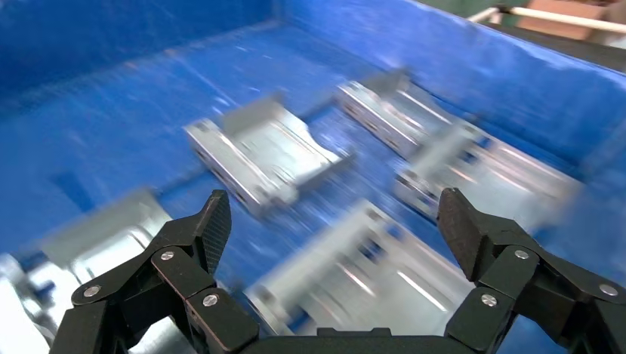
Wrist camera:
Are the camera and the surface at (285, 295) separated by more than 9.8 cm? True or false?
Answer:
true
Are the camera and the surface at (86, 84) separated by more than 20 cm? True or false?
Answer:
true
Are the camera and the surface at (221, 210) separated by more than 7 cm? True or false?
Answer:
true
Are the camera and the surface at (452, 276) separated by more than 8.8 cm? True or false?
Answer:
true
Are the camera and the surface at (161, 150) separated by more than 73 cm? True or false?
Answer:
false
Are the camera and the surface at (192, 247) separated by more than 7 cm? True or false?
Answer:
true
